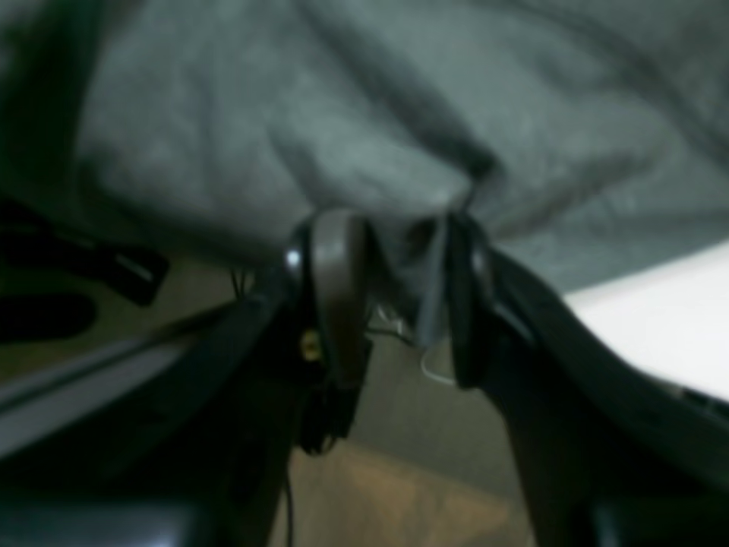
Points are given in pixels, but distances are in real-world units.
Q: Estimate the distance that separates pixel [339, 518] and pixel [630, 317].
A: ~978 mm
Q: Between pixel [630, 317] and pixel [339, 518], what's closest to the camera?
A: pixel [630, 317]
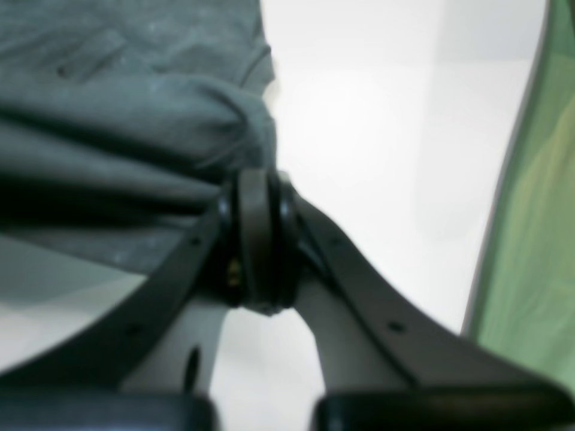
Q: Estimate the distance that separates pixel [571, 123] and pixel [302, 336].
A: ~345 mm
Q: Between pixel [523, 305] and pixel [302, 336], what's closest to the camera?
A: pixel [302, 336]
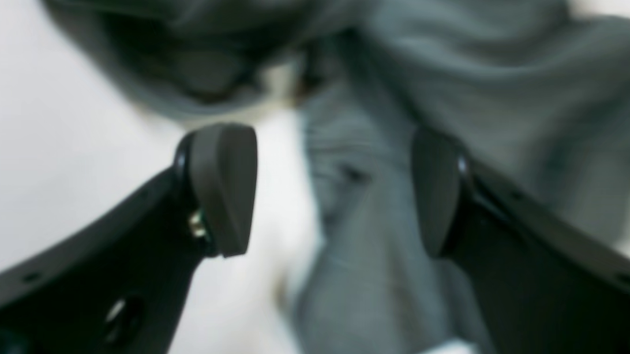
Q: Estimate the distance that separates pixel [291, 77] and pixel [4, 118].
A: ~136 mm
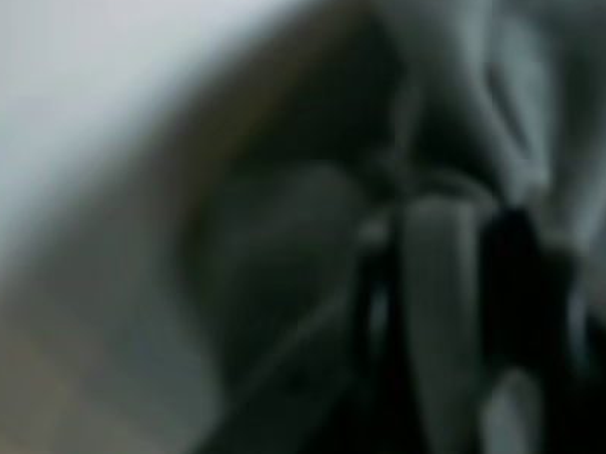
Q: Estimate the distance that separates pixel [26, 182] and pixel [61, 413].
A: ~56 mm
